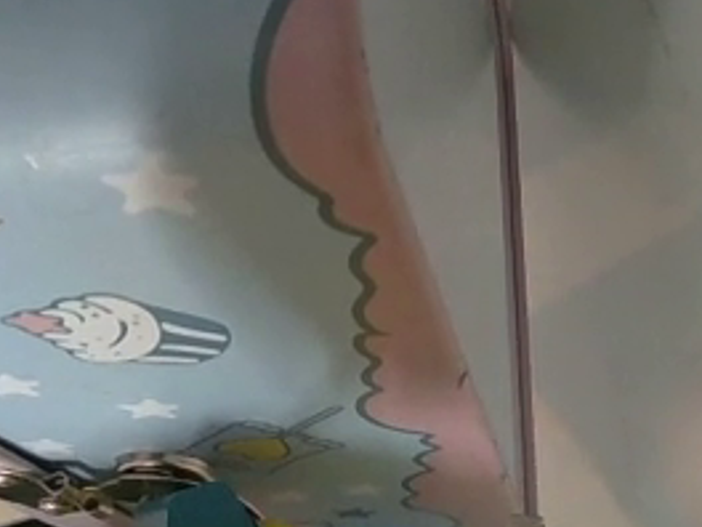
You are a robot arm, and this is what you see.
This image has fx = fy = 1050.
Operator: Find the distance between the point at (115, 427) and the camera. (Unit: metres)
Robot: 0.116 metres
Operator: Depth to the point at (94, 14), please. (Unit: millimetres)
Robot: 67 millimetres
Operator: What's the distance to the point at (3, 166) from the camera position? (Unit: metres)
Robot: 0.072 metres
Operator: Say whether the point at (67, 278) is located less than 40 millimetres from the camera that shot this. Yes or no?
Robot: No
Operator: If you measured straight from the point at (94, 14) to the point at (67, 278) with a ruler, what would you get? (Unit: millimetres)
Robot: 26 millimetres
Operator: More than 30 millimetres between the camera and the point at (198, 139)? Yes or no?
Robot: Yes
